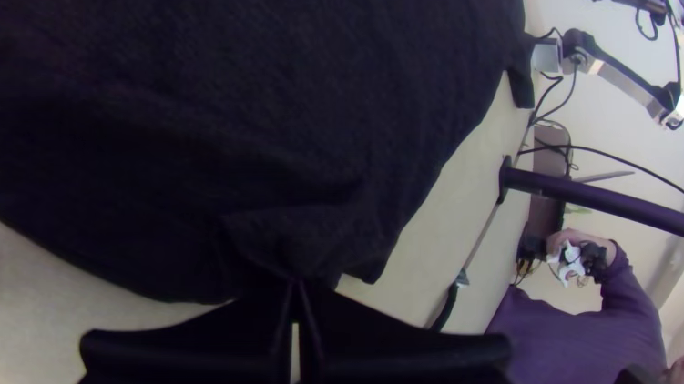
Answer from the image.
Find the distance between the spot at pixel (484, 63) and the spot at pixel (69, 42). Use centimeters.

31.4 centimeters.

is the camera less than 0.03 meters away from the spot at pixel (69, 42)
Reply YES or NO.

NO.

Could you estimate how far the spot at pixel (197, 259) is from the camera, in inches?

4.2 inches.

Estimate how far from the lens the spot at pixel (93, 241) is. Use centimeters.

7.8 centimeters.

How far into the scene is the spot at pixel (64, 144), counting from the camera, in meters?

0.067 meters.

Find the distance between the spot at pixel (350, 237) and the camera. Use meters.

0.156 meters.

